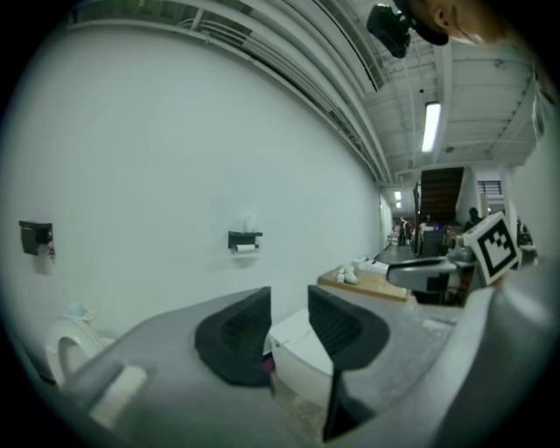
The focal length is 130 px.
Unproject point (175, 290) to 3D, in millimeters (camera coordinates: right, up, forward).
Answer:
(-504, -323, 485)

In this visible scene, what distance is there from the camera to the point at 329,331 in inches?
3.12

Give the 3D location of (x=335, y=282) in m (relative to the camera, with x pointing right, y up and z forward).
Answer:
(0.492, -0.544, 1.102)

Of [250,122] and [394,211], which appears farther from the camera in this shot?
[394,211]

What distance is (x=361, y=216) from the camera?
212.8cm

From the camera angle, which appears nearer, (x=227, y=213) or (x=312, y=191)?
(x=227, y=213)

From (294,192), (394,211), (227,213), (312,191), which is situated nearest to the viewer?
(227,213)

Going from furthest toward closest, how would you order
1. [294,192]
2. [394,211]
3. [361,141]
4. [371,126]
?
[394,211] → [361,141] → [371,126] → [294,192]

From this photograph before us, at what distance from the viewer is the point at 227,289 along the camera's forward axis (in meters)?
0.66

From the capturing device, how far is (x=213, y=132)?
0.60 m

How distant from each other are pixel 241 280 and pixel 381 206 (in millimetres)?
4433

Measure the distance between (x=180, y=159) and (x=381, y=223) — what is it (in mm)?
4628

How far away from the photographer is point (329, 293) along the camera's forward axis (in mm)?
94

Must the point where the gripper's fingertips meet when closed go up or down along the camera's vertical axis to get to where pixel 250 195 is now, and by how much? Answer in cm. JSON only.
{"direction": "up", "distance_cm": 21.7}

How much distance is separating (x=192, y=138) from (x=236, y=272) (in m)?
0.76

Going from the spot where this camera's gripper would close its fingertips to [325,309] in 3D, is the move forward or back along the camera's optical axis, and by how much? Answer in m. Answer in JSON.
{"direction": "back", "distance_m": 0.023}

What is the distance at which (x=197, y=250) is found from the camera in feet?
1.87

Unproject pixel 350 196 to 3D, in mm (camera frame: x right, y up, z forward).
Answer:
(996, 385, 1773)

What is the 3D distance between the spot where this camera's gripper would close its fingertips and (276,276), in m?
0.85

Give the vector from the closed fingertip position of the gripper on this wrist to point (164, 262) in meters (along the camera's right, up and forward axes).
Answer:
(-0.534, -0.123, 0.357)

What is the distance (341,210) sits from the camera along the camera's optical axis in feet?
5.15

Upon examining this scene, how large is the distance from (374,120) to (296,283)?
244.4 centimetres

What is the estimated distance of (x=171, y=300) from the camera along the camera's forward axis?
467 millimetres

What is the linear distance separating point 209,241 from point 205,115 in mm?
701

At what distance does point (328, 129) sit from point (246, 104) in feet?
3.92

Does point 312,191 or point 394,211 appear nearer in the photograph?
point 312,191

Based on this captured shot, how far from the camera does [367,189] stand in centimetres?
242.0
